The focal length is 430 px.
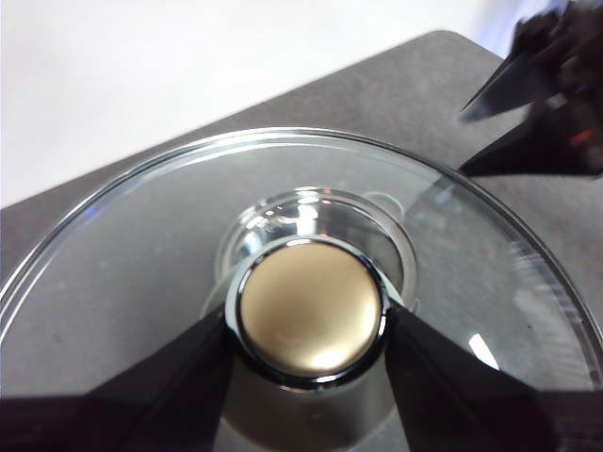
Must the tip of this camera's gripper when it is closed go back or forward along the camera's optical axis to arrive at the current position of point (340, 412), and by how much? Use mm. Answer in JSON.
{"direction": "back", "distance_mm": 19}

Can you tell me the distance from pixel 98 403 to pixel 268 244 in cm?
6.2

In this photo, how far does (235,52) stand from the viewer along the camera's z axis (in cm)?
78.0

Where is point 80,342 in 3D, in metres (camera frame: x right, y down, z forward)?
(-0.306, 0.156, 0.579)

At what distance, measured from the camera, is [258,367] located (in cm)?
10.1

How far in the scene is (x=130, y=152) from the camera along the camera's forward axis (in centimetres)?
77.7

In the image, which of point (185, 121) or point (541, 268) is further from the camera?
point (185, 121)

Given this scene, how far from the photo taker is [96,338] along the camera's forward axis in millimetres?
583

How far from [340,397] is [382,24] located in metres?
0.996

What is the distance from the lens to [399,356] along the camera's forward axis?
0.351ft

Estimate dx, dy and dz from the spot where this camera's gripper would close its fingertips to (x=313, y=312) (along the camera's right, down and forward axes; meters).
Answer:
(0.001, -0.006, -0.027)

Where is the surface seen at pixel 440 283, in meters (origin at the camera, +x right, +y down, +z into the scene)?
(0.197, 0.086, 0.640)

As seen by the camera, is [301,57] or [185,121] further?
[301,57]

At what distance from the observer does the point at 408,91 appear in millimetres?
938

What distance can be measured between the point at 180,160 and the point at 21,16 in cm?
49.5

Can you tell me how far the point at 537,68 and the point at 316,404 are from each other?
0.259 m

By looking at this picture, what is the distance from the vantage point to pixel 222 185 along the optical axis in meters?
0.754

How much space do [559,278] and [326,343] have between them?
0.471 feet

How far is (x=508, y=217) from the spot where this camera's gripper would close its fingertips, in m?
0.133

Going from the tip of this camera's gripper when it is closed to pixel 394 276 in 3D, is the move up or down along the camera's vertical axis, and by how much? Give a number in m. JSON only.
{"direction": "down", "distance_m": 0.029}

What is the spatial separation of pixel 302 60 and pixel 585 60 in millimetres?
722

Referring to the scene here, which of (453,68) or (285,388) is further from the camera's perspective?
(453,68)

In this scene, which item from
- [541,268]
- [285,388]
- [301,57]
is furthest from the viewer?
[301,57]

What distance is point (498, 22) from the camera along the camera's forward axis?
1.194 m

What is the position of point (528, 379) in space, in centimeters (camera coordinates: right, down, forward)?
(28.3, 19.7, 55.5)

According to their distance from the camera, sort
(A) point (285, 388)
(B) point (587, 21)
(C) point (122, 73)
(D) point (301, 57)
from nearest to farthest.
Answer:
1. (A) point (285, 388)
2. (B) point (587, 21)
3. (C) point (122, 73)
4. (D) point (301, 57)

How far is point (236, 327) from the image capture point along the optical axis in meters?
0.105
